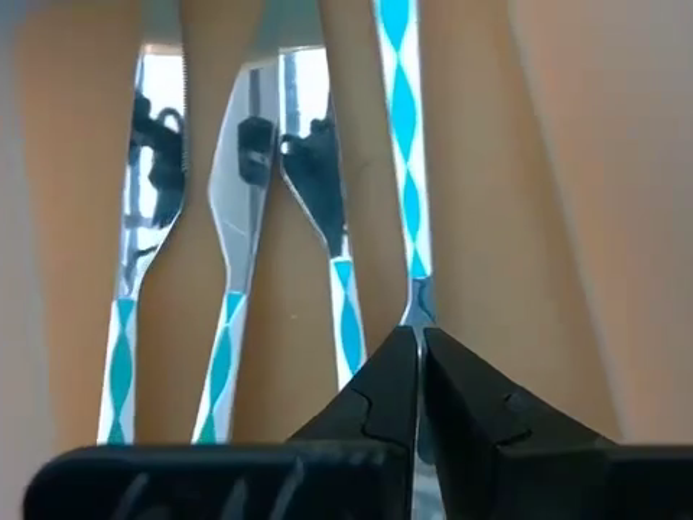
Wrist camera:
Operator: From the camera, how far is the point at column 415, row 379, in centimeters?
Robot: 7.7 centimeters.
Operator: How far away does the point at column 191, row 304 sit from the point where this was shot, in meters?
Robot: 0.145 meters.
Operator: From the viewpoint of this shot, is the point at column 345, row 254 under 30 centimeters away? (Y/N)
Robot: Y.
